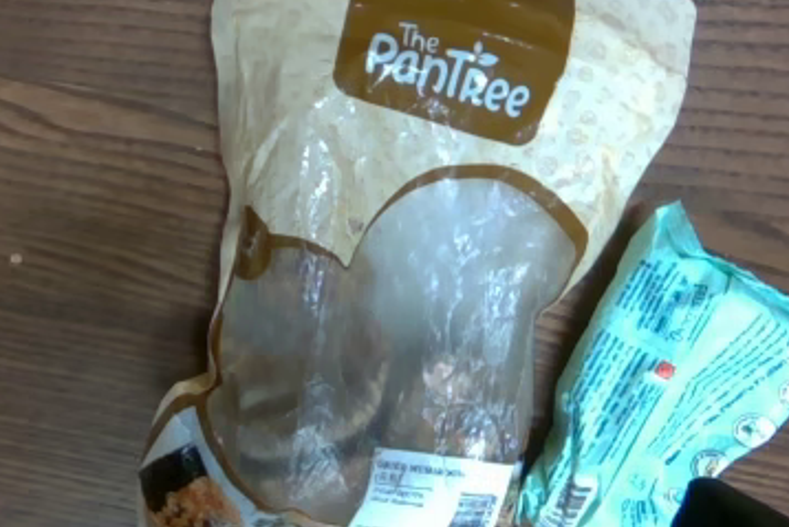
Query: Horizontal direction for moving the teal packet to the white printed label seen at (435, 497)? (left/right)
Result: left
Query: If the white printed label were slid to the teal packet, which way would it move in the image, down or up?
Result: up
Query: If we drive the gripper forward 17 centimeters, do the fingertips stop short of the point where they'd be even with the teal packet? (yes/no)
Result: no
